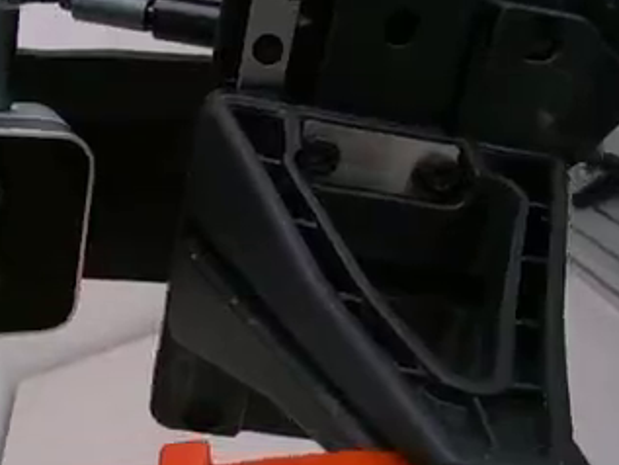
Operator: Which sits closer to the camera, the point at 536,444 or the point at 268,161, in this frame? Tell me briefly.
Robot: the point at 536,444
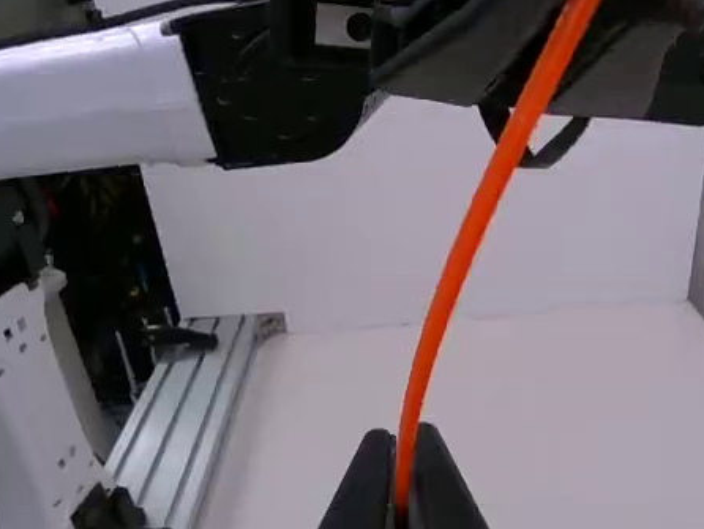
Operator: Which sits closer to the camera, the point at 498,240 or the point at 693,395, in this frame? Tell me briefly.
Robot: the point at 693,395
